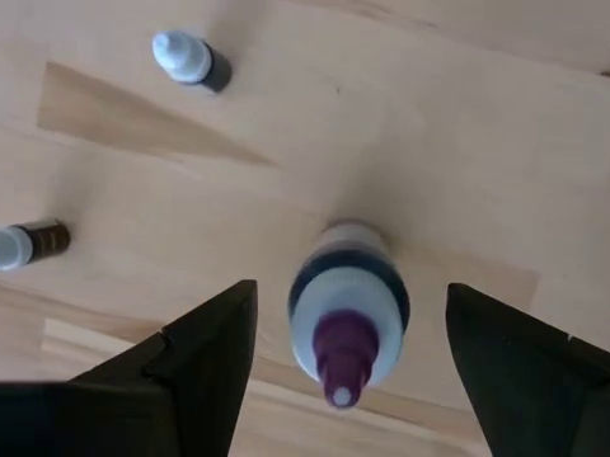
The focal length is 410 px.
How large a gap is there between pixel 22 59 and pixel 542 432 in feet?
0.84

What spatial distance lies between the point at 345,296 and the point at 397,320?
0.01m

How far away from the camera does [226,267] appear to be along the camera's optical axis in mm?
206

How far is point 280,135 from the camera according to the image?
0.20 m

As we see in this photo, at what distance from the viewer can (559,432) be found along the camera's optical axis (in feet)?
0.20

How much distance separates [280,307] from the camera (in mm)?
204

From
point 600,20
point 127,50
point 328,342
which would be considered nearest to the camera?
point 328,342

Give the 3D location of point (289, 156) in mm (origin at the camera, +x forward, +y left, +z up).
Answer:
(196, 7, 34)

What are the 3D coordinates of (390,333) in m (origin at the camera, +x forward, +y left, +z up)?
(0.097, -0.021, -0.025)

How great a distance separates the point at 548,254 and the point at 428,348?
0.232 feet

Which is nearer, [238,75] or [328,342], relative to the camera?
[328,342]

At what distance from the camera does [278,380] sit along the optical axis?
209 mm

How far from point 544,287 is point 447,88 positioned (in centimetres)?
10.2

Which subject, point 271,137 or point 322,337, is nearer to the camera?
point 322,337

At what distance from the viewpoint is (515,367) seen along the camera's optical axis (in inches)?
2.85

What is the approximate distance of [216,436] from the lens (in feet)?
0.25

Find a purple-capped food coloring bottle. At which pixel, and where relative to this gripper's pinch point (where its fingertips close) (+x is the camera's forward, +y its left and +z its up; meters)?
[347,319], offset (-0.014, 0.005, -0.001)

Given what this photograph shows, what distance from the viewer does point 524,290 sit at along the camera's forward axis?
18.7cm
